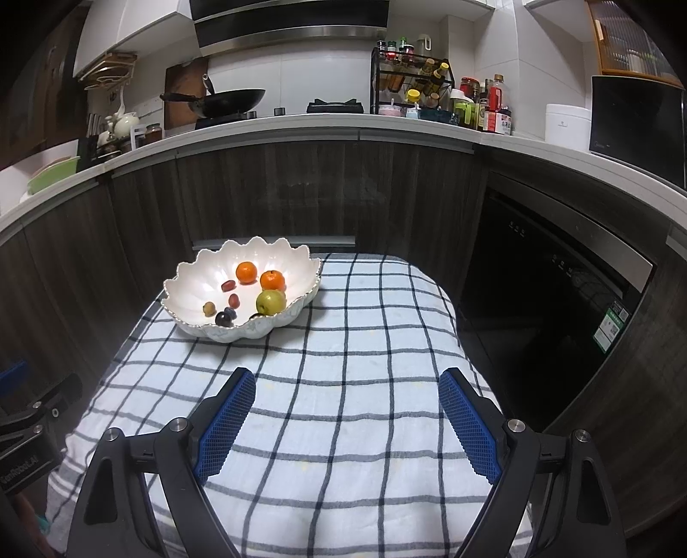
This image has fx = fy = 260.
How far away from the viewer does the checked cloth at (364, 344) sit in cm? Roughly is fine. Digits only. 39
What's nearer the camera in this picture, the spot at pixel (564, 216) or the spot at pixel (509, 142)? spot at pixel (564, 216)
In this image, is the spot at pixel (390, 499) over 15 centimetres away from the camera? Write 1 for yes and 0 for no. 1
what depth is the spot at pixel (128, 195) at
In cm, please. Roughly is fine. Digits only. 69
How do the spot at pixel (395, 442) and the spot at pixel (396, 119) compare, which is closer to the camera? spot at pixel (395, 442)
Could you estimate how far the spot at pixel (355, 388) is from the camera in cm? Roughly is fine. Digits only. 32
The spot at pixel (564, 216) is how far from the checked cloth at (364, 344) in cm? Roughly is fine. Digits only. 47
